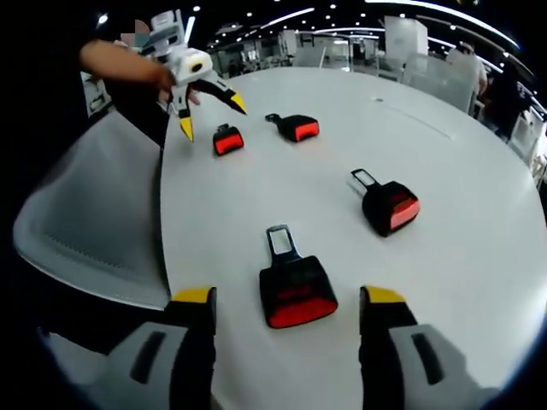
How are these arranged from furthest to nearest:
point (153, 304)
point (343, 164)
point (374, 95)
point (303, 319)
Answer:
point (374, 95) > point (343, 164) > point (153, 304) > point (303, 319)

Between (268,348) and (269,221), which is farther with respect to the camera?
(269,221)

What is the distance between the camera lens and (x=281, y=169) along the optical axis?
23.6 centimetres

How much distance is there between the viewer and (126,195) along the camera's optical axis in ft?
0.672

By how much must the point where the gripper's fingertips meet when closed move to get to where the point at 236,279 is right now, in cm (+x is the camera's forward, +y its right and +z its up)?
(2.1, -4.2, 0.0)

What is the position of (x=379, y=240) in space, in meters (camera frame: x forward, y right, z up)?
(0.148, 0.094, -0.029)

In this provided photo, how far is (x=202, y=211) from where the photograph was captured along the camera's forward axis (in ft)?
0.679

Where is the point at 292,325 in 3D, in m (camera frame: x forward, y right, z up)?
(0.101, 0.009, -0.076)

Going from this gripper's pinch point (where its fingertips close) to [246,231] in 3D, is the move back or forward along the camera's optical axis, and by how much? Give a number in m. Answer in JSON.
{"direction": "forward", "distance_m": 0.053}

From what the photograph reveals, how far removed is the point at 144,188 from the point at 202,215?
173 mm

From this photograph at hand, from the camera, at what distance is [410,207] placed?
5.21 inches

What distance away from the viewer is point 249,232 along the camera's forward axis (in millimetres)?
177

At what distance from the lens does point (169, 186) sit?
0.259m

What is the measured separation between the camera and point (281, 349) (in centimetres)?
10.3

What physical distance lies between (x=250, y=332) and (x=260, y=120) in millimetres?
395

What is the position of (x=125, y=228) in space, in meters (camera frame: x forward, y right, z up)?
(0.165, -0.196, -0.024)

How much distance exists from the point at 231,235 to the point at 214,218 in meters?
0.036

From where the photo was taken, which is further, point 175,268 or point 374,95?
point 374,95

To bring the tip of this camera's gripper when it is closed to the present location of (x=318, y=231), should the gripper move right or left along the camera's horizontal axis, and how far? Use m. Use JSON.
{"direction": "right", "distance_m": 0.032}

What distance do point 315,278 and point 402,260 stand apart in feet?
0.294

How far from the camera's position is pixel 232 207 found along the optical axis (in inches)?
8.02

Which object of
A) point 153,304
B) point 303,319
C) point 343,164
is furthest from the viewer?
point 343,164

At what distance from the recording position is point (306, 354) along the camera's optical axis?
9.8cm

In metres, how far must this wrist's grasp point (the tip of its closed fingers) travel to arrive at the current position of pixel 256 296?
0.026

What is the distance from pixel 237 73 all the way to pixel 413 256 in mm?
7044

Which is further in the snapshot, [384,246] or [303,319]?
[384,246]

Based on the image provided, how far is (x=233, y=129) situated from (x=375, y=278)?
0.302 metres
